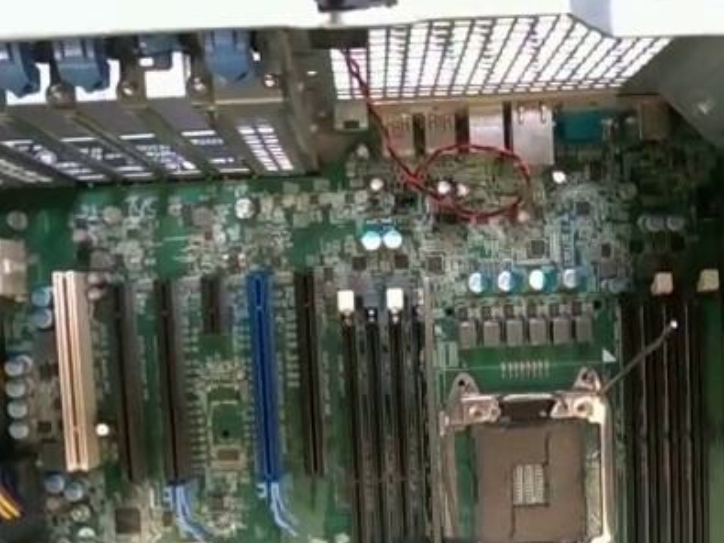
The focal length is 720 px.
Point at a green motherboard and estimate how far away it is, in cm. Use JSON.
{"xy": [285, 331], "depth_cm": 32.6}
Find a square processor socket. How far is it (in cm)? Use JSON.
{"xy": [530, 468], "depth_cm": 32.9}
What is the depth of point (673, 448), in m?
0.330
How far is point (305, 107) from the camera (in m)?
0.263
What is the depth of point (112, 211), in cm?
32.1
